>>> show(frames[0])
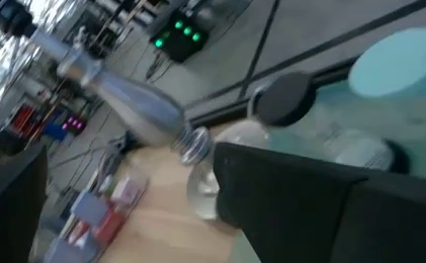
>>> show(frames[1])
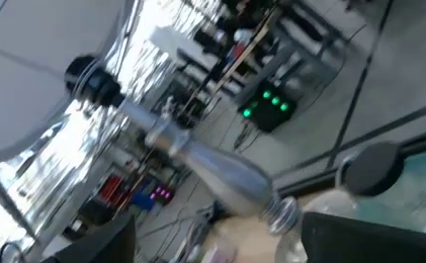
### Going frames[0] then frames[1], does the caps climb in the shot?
no

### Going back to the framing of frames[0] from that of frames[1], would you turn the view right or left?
right

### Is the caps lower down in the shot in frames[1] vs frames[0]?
yes

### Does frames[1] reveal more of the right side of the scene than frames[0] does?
no

